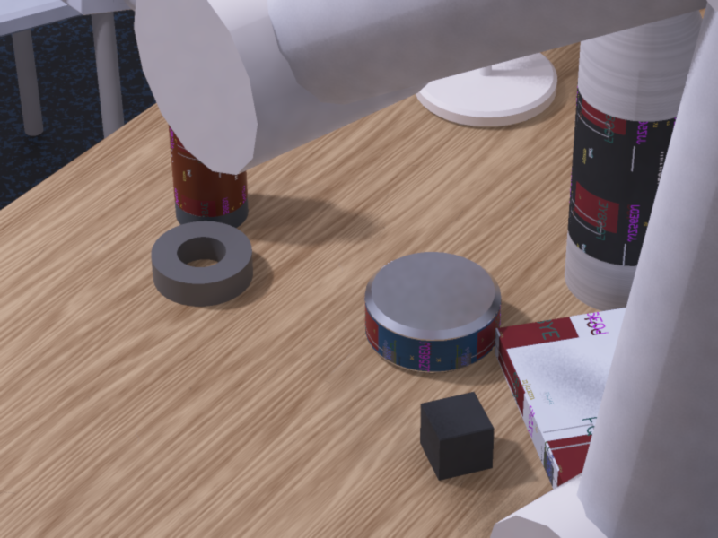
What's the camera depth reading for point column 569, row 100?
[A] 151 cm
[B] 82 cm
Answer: [A] 151 cm
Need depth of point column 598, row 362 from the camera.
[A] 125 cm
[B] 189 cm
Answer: [A] 125 cm
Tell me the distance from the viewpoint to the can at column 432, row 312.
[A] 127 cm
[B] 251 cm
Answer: [A] 127 cm
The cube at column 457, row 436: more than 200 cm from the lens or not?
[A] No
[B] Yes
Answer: [A] No
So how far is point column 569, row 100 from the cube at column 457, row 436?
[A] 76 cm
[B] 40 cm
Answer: [B] 40 cm
